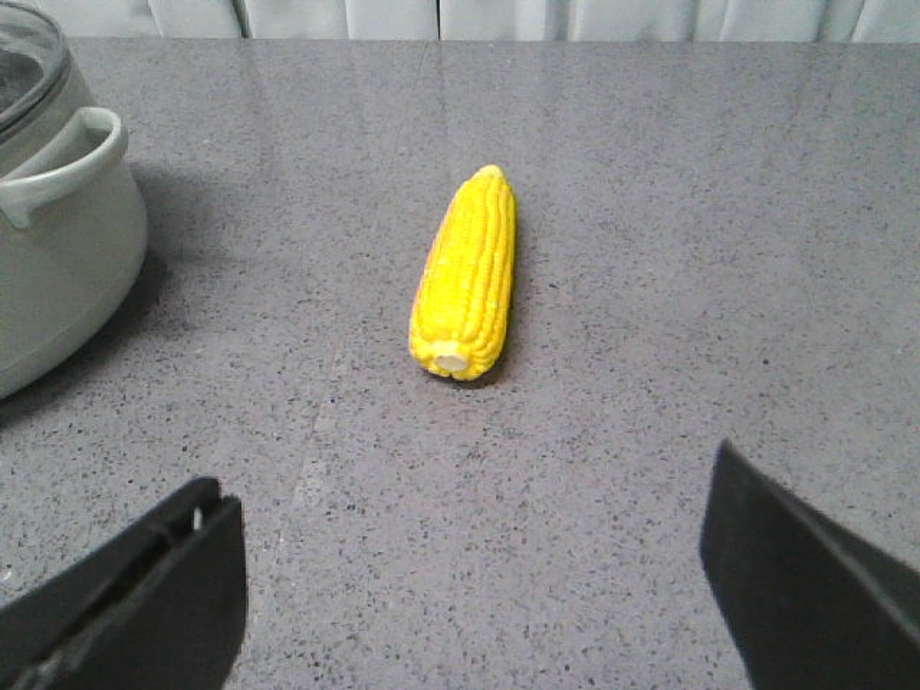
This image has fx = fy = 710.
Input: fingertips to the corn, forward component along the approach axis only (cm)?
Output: About 23.7 centimetres, forward only.
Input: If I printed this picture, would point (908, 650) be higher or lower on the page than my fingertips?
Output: In the picture, point (908, 650) appears lower than the fingertips.
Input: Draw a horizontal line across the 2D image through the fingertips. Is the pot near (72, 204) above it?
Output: Yes.
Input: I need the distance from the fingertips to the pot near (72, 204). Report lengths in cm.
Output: roughly 31.6 centimetres
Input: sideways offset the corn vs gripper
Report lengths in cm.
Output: Maybe 0.4 centimetres to the left.
